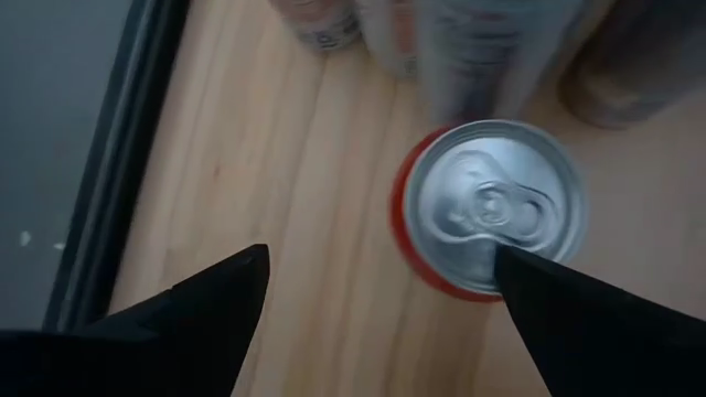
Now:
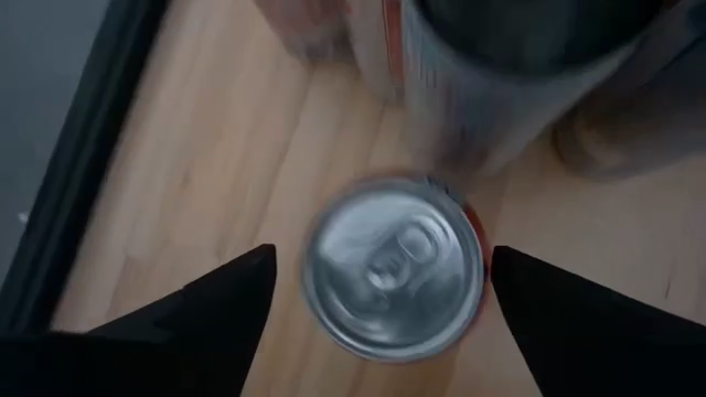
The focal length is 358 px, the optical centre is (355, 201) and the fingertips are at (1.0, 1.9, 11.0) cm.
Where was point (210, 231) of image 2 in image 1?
[243, 218]
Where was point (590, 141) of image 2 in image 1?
[597, 87]
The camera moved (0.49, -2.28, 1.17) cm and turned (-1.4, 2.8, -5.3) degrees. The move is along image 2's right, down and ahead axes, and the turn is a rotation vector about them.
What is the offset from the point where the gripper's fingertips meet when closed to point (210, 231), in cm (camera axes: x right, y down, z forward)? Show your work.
In image 1: (243, 218)
Lens distortion: small
With the camera's turn undone = (243, 218) rotated by (1.4, -2.8, 5.3) degrees = (223, 198)
Disparity in y = 198 - 231 = -33 px
Pixels from centre = 198 - 201 = -3 px
Depth = (focal length * move down - pixels from centre * move ahead) / disparity = (358 * (-2.28) - (-3) * 1.17) / (-33) = (-816.24 - (-3.51)) / (-33) = -812.73 / (-33) = 24.6 cm
Right of the camera = (x - centre x) * depth / focal length = (210 - 355) * 24.6 / 358 = -10.0 cm
Down from the camera = (y - centre y) * depth / focal length = (231 - 201) * 24.6 / 358 = 2.1 cm
From the fingertips = (right, down, depth) - fingertips = (-10.0, 2.1, 24.6) - (1.0, 1.9, 11.0) = (-11.0, 0.2, 13.6) cm
Between the fingers? no
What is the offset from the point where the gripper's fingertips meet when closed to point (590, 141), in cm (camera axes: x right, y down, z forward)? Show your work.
In image 1: (597, 87)
Lens distortion: small
With the camera's turn undone = (597, 87) rotated by (1.4, -2.8, 5.3) degrees = (583, 103)
Disparity in y = 103 - 141 = -38 px
Pixels from centre = 103 - 201 = -98 px
Depth = (focal length * move down - pixels from centre * move ahead) / disparity = (358 * (-2.28) - (-98) * 1.17) / (-38) = (-816.24 - (-114.66)) / (-38) = -701.58 / (-38) = 18.5 cm
Right of the camera = (x - centre x) * depth / focal length = (590 - 355) * 18.5 / 358 = 12.1 cm
Down from the camera = (y - centre y) * depth / focal length = (141 - 201) * 18.5 / 358 = -3.1 cm
From the fingertips = (right, down, depth) - fingertips = (12.1, -3.1, 18.5) - (1.0, 1.9, 11.0) = (11.1, -5.0, 7.5) cm
Between the fingers? no
